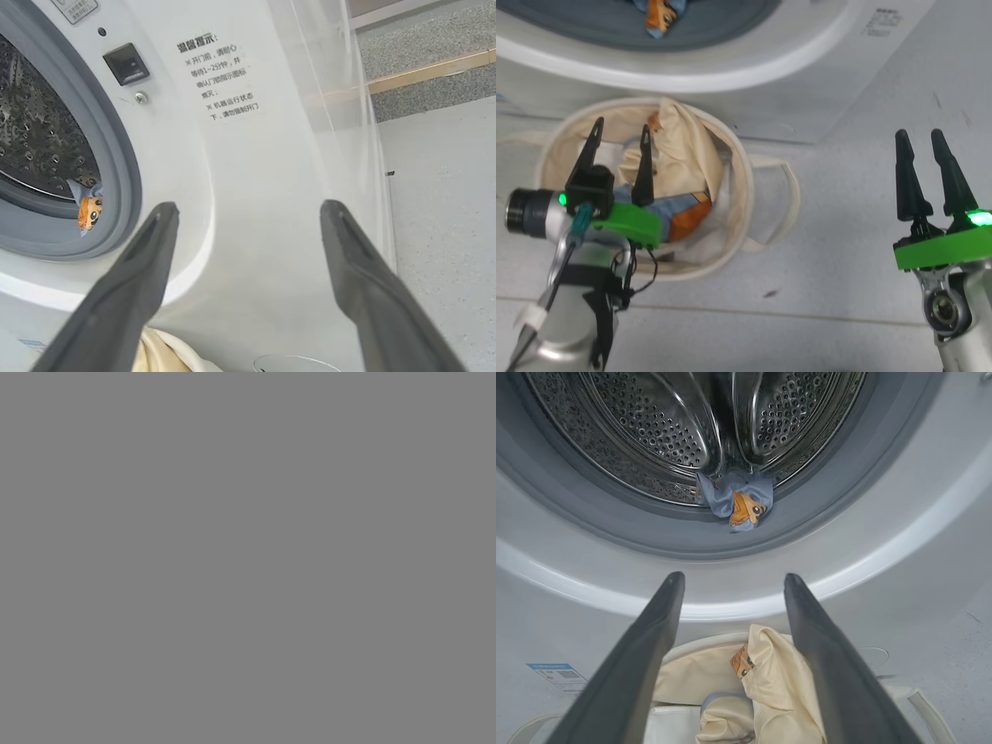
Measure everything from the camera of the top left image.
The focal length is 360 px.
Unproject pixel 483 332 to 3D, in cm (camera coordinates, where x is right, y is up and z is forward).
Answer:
(29.8, -18.5, 45.7)

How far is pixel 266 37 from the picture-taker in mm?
166

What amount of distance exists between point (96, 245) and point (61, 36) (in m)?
0.217

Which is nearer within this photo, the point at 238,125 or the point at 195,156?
the point at 238,125

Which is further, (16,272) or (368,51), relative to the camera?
(368,51)

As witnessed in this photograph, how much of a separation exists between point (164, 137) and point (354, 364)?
0.295 m

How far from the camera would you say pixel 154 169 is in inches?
10.62

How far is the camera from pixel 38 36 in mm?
207

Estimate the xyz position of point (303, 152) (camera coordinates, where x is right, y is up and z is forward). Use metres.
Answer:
(0.032, 0.019, 0.206)

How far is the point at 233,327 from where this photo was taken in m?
0.367

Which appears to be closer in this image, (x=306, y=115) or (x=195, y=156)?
(x=306, y=115)

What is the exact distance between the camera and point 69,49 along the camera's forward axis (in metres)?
0.215

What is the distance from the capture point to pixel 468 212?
0.586 meters

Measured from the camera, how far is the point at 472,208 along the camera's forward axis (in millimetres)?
587

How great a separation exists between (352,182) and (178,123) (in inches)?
5.70

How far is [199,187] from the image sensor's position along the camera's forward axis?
26.2 cm

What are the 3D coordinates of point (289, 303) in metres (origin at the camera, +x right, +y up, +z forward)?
(0.036, -0.101, 0.316)

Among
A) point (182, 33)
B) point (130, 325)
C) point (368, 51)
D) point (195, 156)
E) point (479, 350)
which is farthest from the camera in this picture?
point (368, 51)

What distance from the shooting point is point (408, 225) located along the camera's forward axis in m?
0.611

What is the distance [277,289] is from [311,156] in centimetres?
14.2

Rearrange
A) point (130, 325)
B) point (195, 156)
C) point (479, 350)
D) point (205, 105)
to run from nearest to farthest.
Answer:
point (130, 325) → point (205, 105) → point (195, 156) → point (479, 350)

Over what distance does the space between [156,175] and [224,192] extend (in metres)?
0.065

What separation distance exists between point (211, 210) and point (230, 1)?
0.145 m
